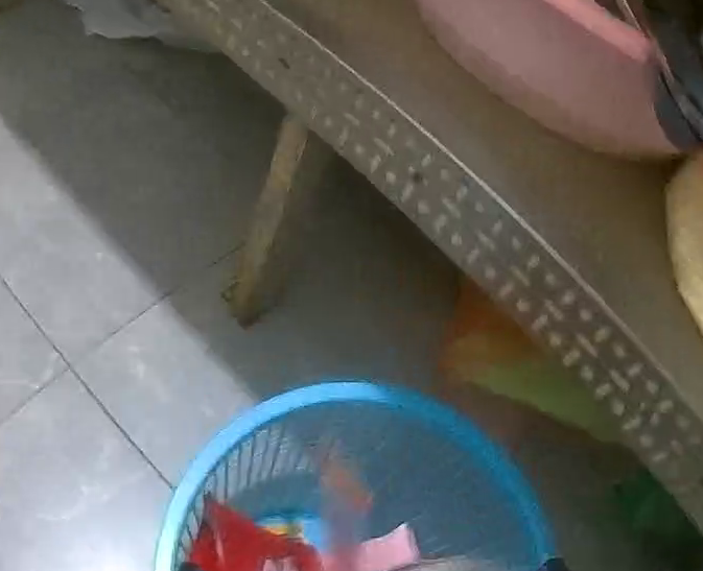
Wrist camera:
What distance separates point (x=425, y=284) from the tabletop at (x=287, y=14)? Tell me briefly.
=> Just about 0.435 m.
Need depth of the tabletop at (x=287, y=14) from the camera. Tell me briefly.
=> About 0.340 m.
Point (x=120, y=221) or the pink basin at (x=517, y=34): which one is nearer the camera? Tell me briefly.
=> Looks like the pink basin at (x=517, y=34).
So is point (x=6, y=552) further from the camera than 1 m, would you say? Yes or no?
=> no
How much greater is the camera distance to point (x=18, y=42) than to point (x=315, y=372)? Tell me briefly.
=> Just about 0.135 m.
